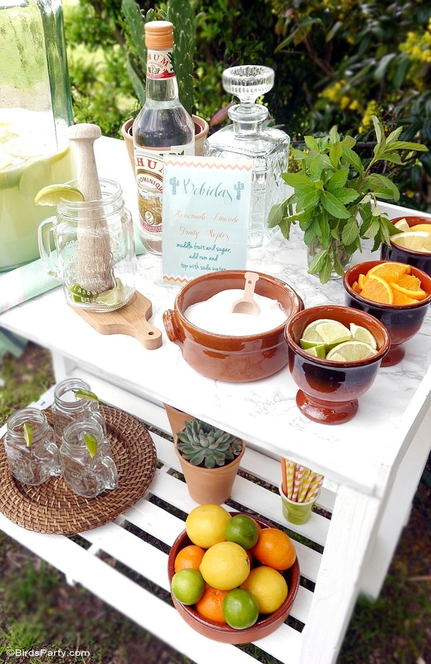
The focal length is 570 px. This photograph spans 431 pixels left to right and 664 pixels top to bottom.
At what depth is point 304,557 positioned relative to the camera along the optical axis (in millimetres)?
1101

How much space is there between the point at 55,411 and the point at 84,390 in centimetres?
10

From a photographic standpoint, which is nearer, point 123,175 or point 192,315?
point 192,315

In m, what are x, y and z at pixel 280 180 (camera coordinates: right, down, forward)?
(0.12, -0.28, 1.05)

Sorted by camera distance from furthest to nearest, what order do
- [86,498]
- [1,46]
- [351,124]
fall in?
[351,124] > [86,498] > [1,46]

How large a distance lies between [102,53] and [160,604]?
2000mm

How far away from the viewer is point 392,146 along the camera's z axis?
0.83m

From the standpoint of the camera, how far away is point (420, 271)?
0.81 meters

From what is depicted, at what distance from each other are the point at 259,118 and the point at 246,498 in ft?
2.50

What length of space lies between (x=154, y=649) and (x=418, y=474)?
2.26ft

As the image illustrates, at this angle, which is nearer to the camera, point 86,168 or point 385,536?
point 86,168

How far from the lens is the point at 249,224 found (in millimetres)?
1007

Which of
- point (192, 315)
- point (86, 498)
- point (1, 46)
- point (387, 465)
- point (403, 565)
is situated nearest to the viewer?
point (387, 465)

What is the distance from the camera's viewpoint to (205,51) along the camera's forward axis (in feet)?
5.90

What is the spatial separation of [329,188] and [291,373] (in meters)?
0.27

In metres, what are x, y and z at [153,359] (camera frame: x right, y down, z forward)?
(-0.09, 0.04, 0.79)

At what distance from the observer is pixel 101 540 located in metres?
1.09

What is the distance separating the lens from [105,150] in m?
1.32

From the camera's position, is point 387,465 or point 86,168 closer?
point 387,465

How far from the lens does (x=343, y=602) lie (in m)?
0.73

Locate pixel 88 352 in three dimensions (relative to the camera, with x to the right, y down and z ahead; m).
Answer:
(-0.18, 0.03, 0.80)

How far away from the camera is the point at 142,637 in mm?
1282

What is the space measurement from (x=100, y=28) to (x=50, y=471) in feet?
4.81
